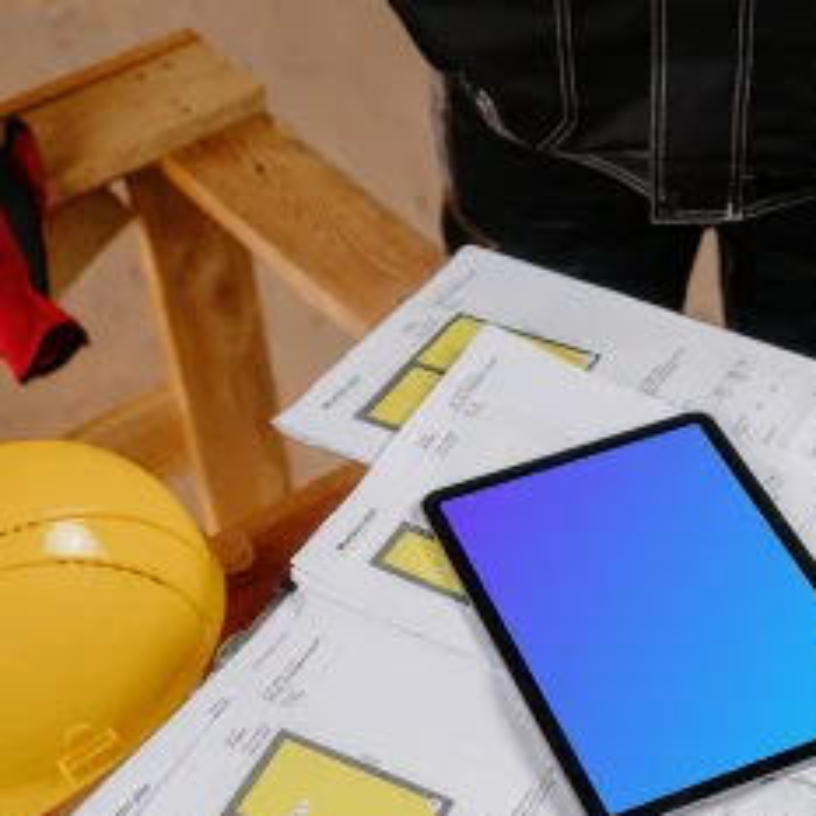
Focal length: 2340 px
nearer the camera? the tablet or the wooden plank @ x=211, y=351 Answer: The tablet.
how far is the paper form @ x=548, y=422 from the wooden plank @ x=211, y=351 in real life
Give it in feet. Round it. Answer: 2 feet.
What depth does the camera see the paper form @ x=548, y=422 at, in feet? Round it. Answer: 5 feet.
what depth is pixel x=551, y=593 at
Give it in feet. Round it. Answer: 4 feet.
